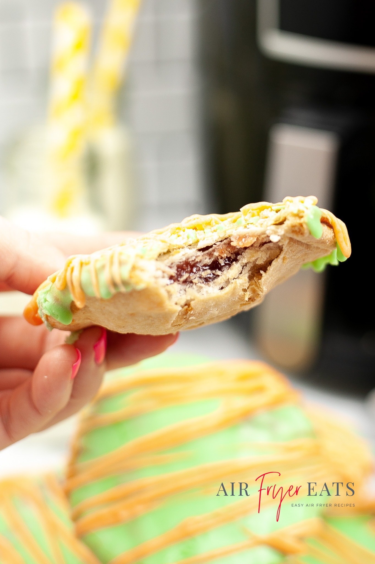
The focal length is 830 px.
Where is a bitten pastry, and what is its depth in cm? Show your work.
Location: (191, 271)
Edges: (24, 313), (344, 228)
Apparent size = √((344 - 24)² + (313 - 228)²) = 331 px
True size ≈ 10.3 cm
Depth = focal length · true size / apparent size = 830 · 10.3 / 331 = 25.8 cm
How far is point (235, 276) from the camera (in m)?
0.266
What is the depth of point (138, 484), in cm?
35.2
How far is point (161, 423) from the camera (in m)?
0.380
